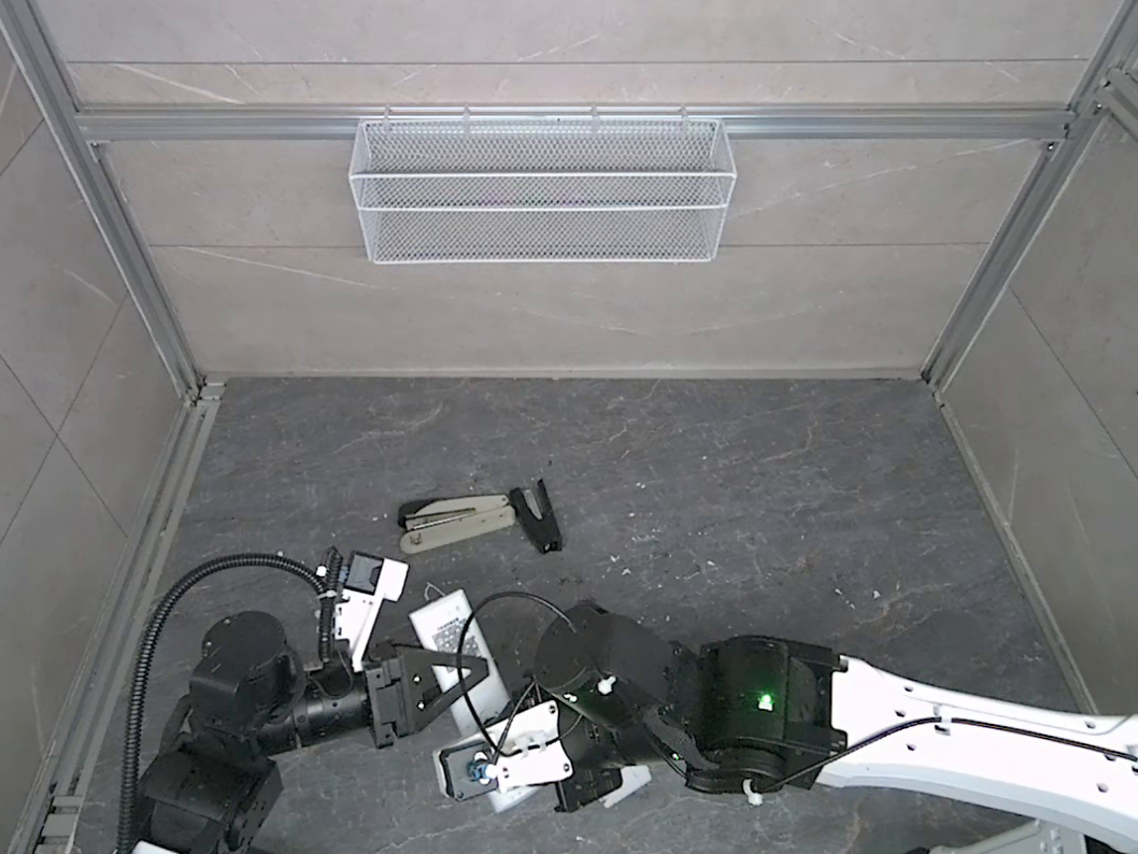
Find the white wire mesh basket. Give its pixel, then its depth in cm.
(650, 198), 89.9 cm
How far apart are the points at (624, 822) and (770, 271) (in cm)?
75.7
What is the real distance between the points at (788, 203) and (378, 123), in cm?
53.7
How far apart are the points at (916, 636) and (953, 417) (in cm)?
44.5
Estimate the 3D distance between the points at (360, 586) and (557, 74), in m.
0.63
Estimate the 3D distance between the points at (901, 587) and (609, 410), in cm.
46.6
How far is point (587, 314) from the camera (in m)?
1.18
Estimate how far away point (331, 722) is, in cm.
60.0
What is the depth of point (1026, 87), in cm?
92.0
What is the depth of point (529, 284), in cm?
113.8
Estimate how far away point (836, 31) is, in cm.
87.1
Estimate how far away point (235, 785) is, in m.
0.54
